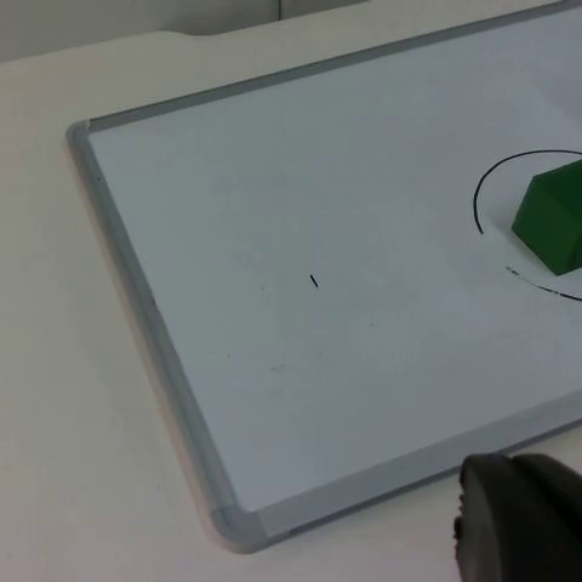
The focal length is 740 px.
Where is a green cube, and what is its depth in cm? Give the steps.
Location: (564, 217)
Endpoints: (556, 169), (556, 274)
Apparent size = 274 - 169 = 105 px
True size ~ 6.9 cm
Depth = focal length * true size / apparent size = 740 * 6.9 / 105 = 48.6 cm
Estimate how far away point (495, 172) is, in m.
0.57
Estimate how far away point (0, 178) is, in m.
0.59
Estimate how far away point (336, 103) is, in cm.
63.5
